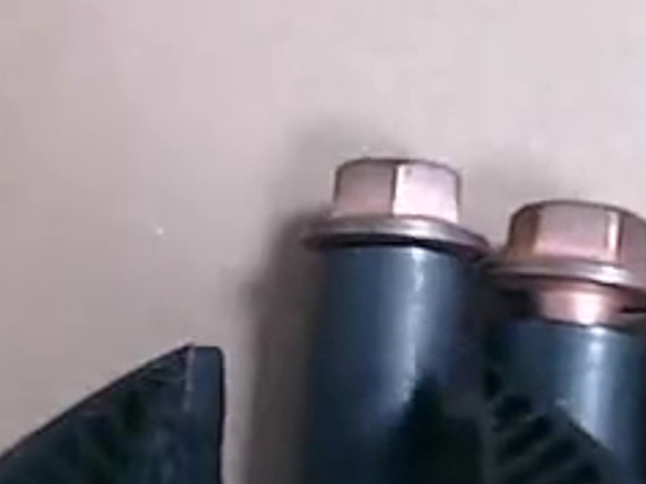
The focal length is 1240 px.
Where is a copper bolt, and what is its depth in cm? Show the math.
Position in the image: (578, 257)
Edges: (581, 202), (581, 323)
Span in the image = 323 − 202 = 121 px
Physical span ≈ 1.3 cm
Depth = focal length × physical span / span in the image = 1240 × 1.3 / 121 = 13.3 cm
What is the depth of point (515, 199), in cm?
15.2
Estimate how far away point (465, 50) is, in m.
0.158
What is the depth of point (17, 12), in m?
0.165
